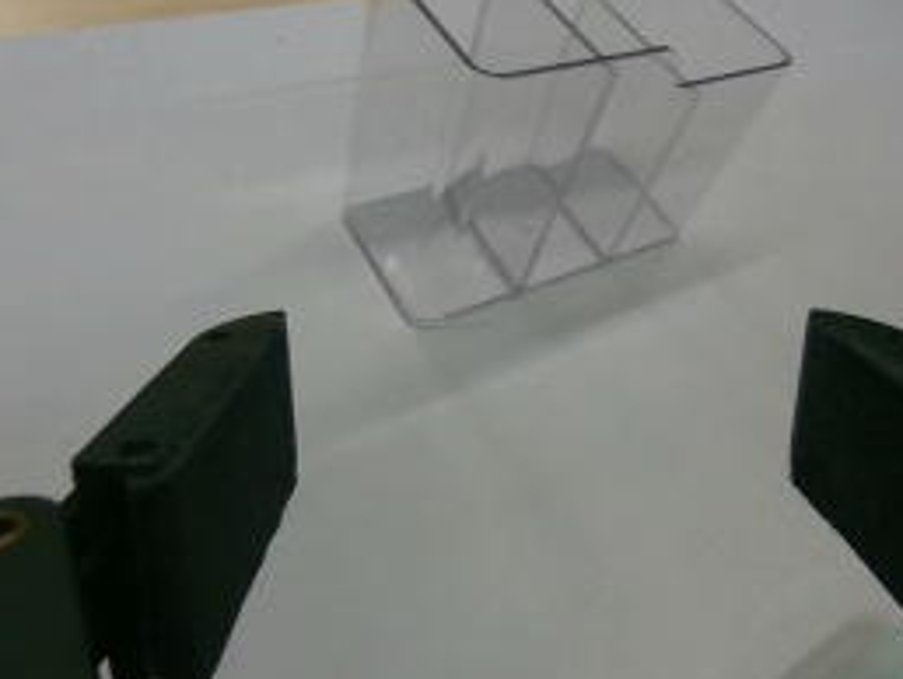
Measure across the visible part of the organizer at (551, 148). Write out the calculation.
Physical size ≈ 13.2 cm
Edge pixels: (356, 136), (755, 111)
Size in pixels = √((755 − 356)² + (136 − 111)²) = 400 px
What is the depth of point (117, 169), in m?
0.269
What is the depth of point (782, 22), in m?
0.456
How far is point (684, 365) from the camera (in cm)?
27.2
